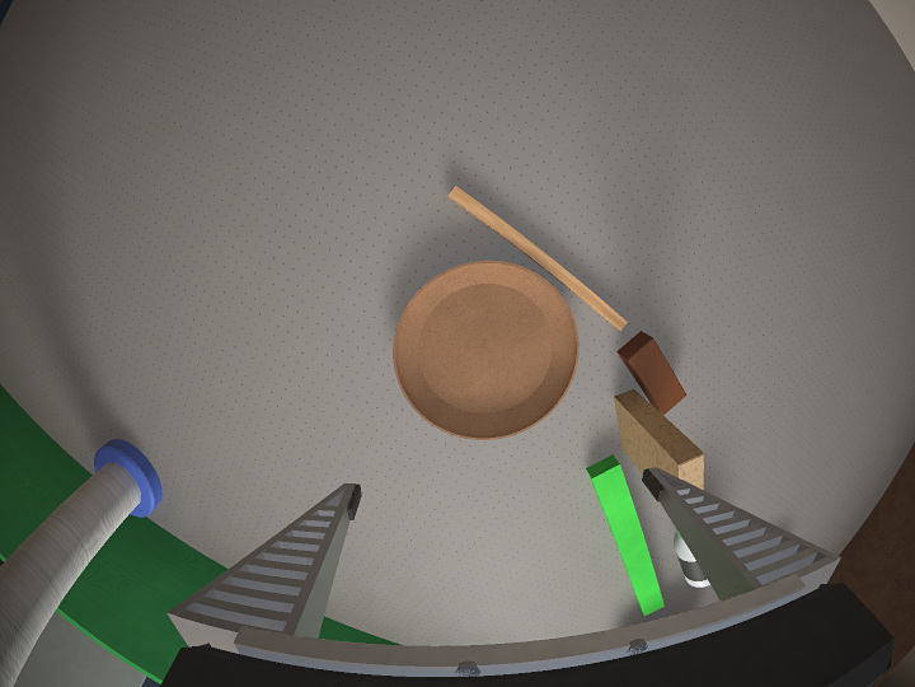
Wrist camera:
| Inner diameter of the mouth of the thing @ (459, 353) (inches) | 5 |
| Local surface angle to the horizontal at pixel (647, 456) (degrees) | 90 |
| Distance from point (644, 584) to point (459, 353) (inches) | 14 |
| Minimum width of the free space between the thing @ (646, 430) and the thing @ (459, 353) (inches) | 2 |
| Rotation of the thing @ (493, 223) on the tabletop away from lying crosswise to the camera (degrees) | 36 |
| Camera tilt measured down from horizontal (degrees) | 74 |
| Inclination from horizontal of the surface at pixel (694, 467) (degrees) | 1 |
